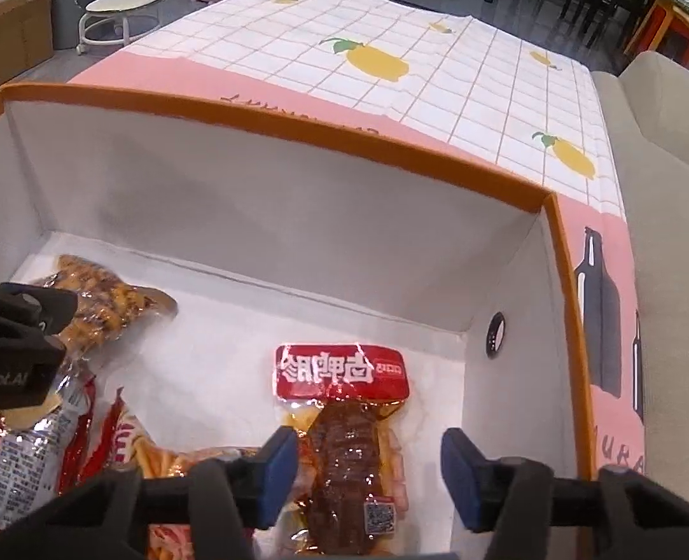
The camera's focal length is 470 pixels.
Given point [239, 468] and the red-and-silver pack at [16, 468], return the one farther from the camera. -> the red-and-silver pack at [16, 468]
need distance point [70, 369] to the red-and-silver pack at [16, 468] -> roughly 0.055 m
Estimate the distance from the camera to point [70, 369]. -> roughly 0.195 m
Could you tell me how far apart point [595, 118] and point [624, 147] really are? -> roughly 0.057 m
What's the z-distance of point [58, 464] from the camera? -> roughly 0.176 m
